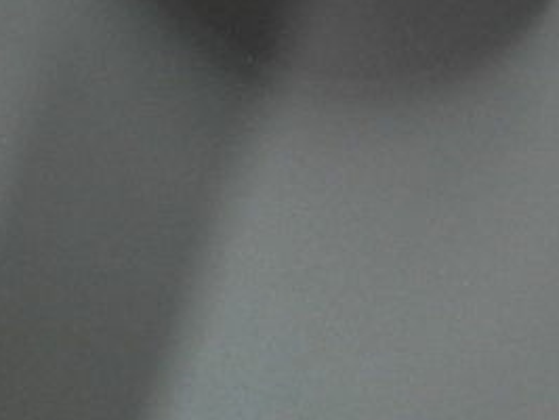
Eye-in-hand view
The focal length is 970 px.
| distance camera to the point at x=259, y=91 | 41.4 cm. |
| sensor-to-point at x=202, y=397 distance | 42.0 cm. |
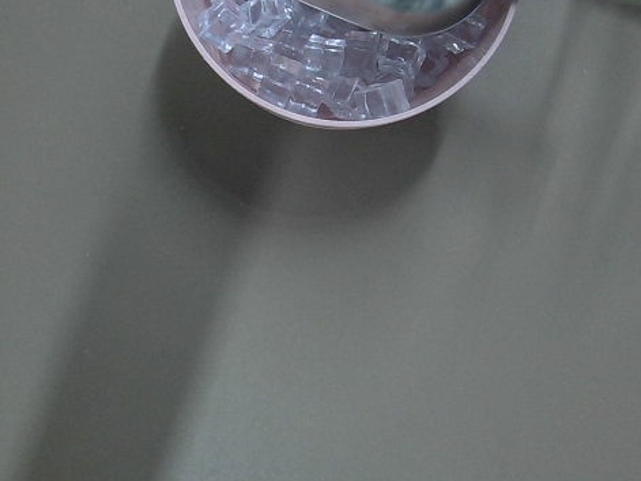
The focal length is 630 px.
| distance camera to the point at x=573, y=2 | 45.0 cm. |
| sensor-to-point at x=100, y=56 distance | 42.4 cm. |
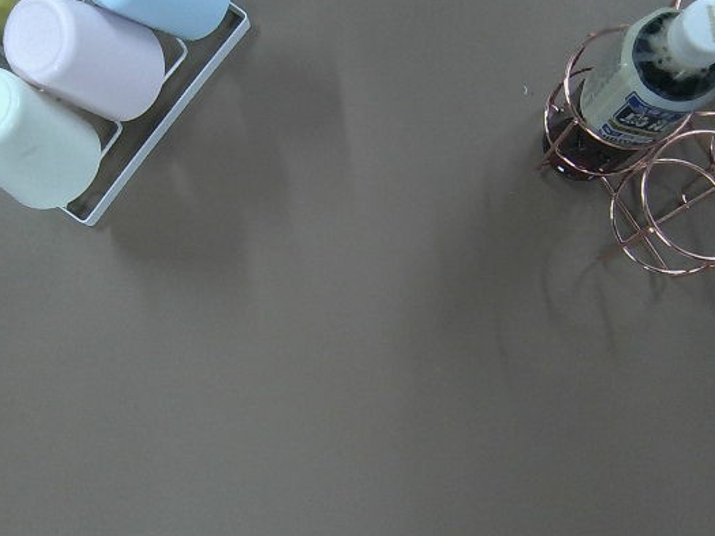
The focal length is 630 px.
| distance camera to the point at x=177, y=197 | 53.9 cm. |
| sensor-to-point at x=226, y=259 distance | 52.9 cm. |
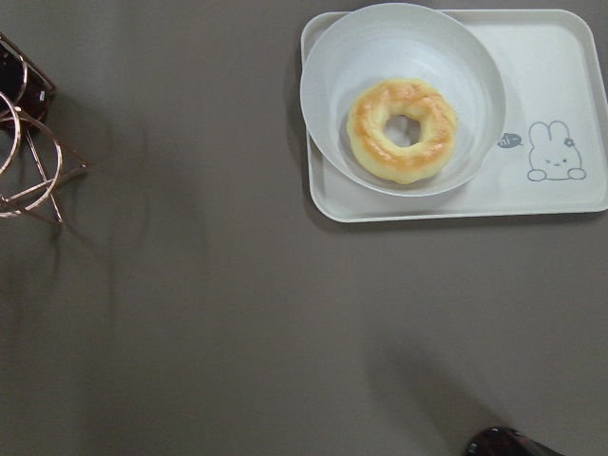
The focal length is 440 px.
| distance camera to the point at x=594, y=85 | 46.0 cm. |
| sensor-to-point at x=391, y=333 distance | 40.5 cm. |
